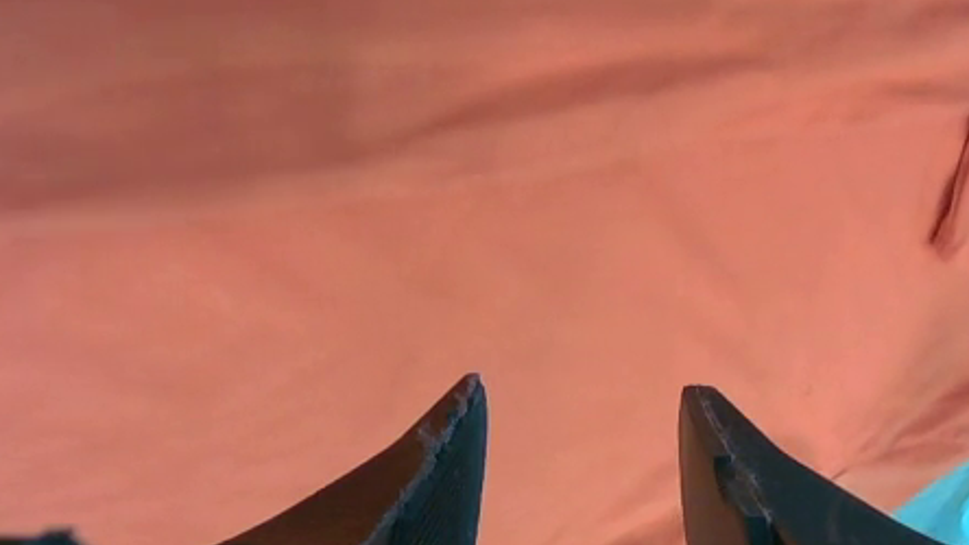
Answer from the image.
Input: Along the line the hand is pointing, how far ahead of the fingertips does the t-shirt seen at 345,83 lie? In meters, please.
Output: 0.059
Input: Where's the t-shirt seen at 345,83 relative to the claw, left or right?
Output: left
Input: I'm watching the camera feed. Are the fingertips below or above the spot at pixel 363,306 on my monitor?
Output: below
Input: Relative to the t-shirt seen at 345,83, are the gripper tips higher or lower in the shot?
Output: lower
